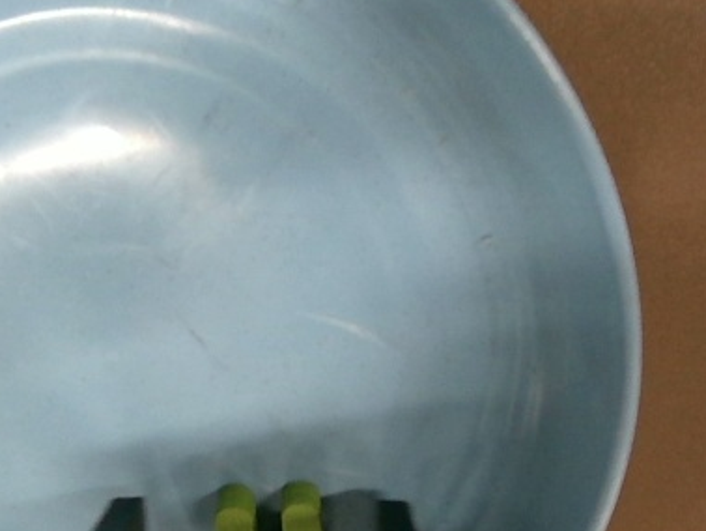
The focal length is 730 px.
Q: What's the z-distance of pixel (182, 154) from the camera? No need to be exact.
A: 14 centimetres
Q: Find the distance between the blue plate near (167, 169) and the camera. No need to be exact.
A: 14 centimetres
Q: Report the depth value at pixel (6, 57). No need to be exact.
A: 13 centimetres
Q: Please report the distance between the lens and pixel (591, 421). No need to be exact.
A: 13 centimetres
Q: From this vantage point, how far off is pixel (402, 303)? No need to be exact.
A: 15 centimetres
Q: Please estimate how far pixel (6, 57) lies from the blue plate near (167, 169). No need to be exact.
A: 4 centimetres
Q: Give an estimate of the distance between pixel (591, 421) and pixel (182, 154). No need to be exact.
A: 9 centimetres
